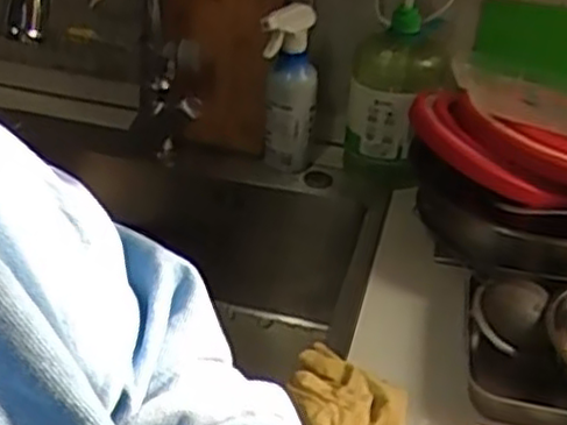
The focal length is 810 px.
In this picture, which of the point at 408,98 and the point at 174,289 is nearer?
the point at 174,289

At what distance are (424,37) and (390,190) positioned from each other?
0.205 m

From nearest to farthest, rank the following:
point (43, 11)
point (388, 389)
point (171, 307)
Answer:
1. point (171, 307)
2. point (388, 389)
3. point (43, 11)

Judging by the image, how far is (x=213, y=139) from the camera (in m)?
1.200

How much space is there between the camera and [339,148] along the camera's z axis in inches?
45.66

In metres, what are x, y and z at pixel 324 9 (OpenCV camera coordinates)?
(0.058, -0.288, 1.154)

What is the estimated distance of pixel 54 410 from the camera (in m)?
0.223

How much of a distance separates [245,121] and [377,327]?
359 mm

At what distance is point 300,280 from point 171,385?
0.821m

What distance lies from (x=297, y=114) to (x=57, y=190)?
0.795 metres

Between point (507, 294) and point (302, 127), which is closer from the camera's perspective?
point (507, 294)

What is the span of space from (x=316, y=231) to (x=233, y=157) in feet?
0.537

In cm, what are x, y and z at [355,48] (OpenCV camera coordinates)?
(9.9, -22.5, 111.4)

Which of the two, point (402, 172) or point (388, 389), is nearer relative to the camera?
point (388, 389)

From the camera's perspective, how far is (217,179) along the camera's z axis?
3.647 feet

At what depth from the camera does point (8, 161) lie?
28.5cm

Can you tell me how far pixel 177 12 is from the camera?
3.779 ft

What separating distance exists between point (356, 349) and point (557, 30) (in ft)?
1.479

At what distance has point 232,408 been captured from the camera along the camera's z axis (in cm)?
30.9

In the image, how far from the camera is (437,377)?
0.937 metres

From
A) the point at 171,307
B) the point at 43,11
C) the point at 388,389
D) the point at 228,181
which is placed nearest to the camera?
the point at 171,307

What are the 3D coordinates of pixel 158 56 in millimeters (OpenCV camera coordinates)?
(-161, -202, 1049)

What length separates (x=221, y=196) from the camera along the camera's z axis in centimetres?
112.1
